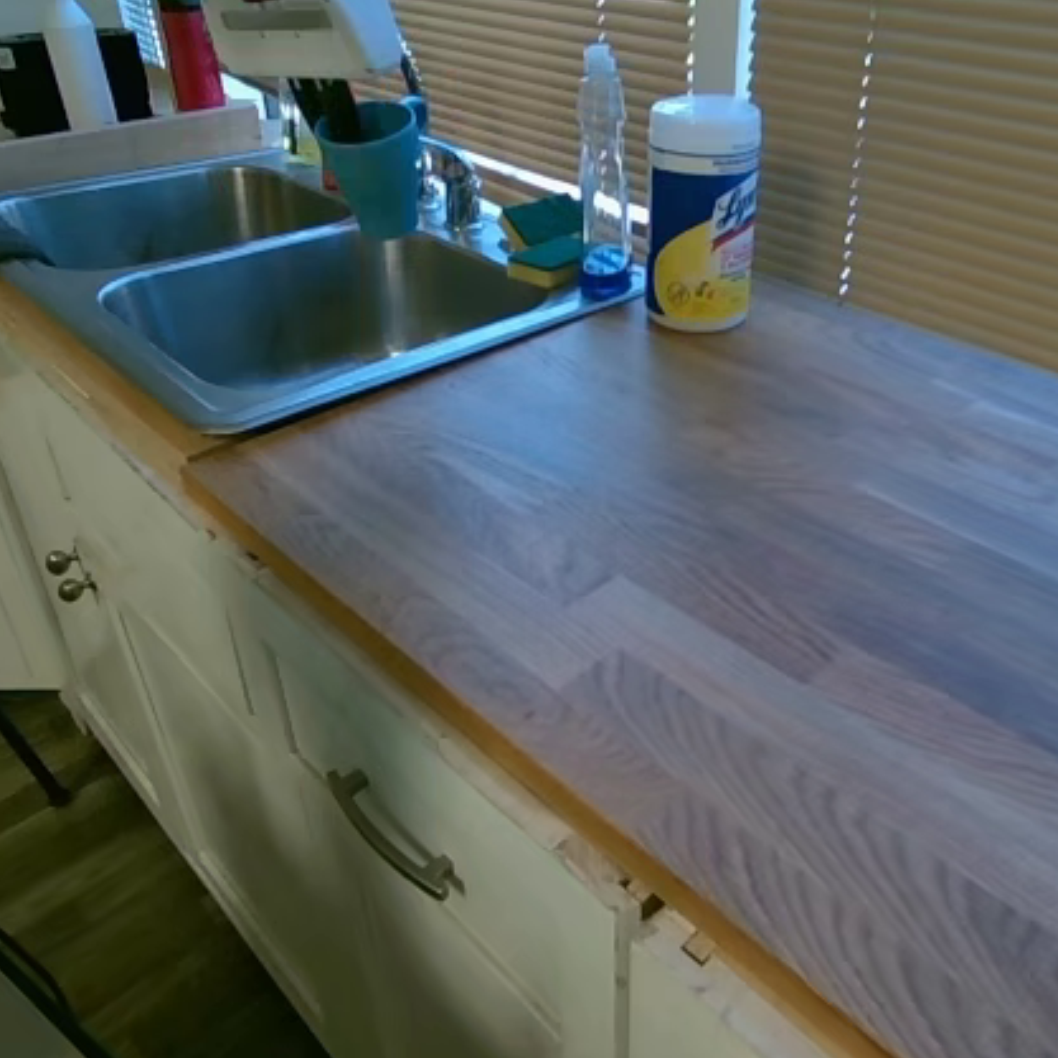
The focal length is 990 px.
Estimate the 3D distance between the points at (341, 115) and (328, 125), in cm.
1.5
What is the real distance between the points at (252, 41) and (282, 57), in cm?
3.5
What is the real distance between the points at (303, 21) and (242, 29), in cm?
8.0
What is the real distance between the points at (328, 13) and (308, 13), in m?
0.024
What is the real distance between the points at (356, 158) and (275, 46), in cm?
10.7
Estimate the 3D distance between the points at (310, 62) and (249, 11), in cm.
6.9
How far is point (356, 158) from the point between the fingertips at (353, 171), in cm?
1.7
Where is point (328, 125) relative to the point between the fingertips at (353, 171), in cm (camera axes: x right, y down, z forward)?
-1.1, -2.7, -4.0
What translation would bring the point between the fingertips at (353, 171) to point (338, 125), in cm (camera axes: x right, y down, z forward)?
-0.1, -2.6, -4.3
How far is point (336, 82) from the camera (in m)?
0.822
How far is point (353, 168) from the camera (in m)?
0.874
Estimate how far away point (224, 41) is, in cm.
84.5
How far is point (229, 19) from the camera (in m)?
0.826
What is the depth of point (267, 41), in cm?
81.2
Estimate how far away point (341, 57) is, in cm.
77.2
